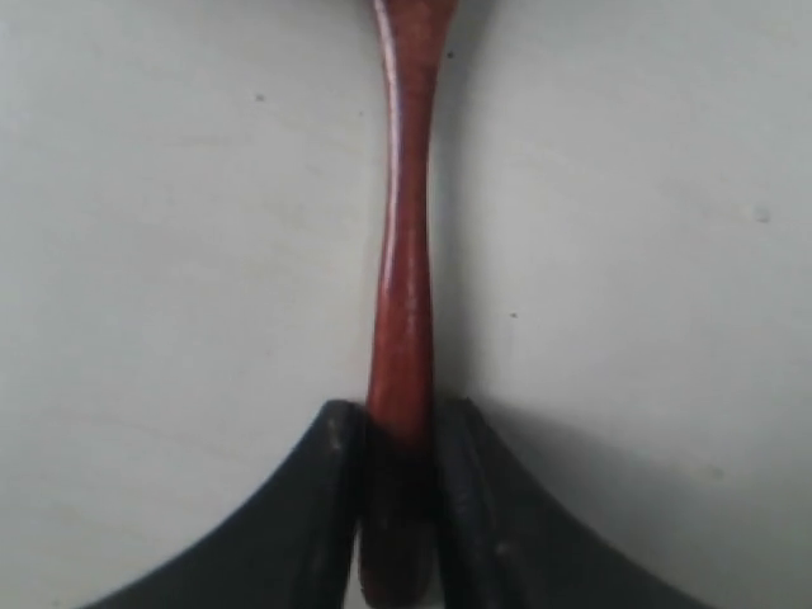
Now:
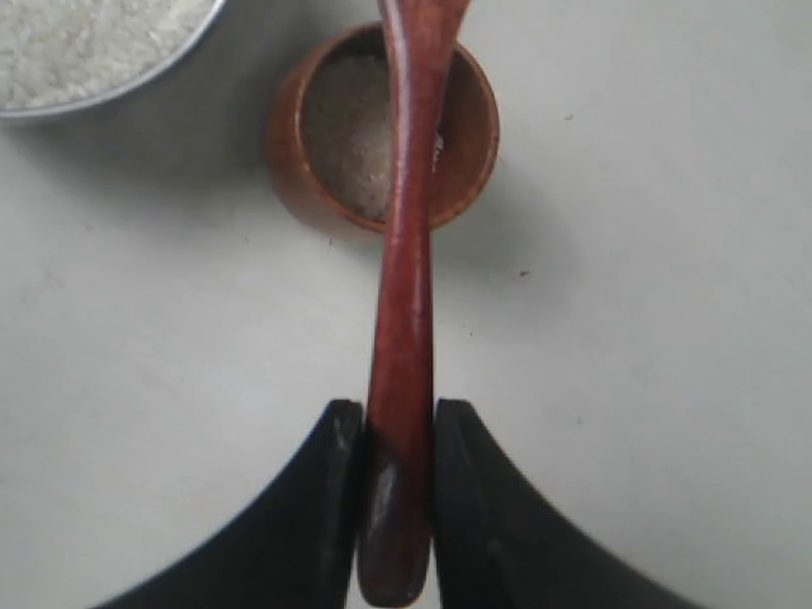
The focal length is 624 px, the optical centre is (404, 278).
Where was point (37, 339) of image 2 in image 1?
out of view
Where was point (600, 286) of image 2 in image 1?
out of view
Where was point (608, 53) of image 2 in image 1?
out of view
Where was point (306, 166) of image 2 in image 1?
out of view
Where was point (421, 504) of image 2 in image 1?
on the gripper
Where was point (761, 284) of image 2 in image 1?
out of view
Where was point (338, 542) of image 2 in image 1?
on the gripper
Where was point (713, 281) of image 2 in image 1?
out of view
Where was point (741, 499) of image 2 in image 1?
out of view
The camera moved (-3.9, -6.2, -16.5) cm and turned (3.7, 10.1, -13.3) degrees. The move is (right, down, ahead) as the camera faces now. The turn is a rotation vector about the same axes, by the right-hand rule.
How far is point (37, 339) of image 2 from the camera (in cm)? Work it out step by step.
In image 1: out of view, so can't triangulate
Depth by eye ≈ 23.5 cm
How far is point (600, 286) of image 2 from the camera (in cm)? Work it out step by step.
In image 1: out of view, so can't triangulate
Depth by eye ≈ 30.7 cm
